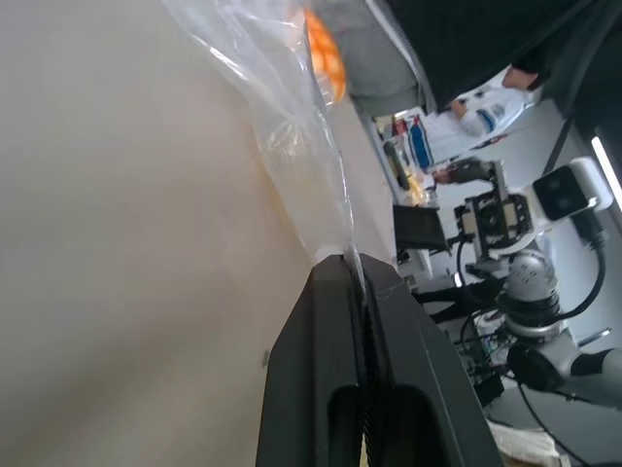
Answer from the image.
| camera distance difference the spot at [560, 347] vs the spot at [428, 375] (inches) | 15 |
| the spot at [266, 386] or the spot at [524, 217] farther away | spot at [524, 217] |
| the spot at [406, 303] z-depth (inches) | 3 |
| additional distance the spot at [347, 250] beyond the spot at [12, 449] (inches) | 1 |
